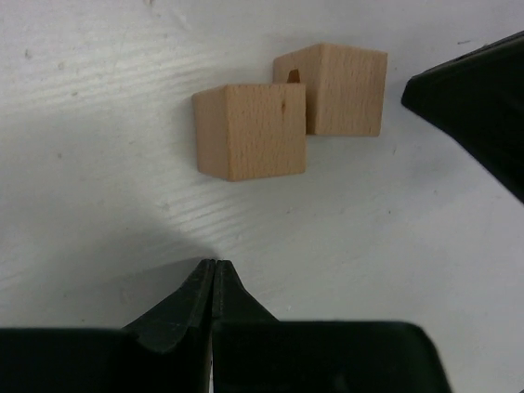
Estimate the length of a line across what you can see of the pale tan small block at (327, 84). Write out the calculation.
True span ≈ 2.9 cm
Edge pixels: (324, 135), (331, 45)
Span in pixels = √((331 − 324)² + (135 − 45)²) = 90 px
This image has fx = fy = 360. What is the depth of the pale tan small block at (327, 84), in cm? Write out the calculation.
Distance = focal length × true span / span in pixels = 360 × 2.9 / 90 = 11.6 cm
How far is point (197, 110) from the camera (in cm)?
13.0
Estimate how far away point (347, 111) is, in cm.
12.8
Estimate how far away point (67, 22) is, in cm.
11.1
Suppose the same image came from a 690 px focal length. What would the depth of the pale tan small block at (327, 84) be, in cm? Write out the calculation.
Distance = focal length × true span / span in pixels = 690 × 2.9 / 90 = 22.2 cm
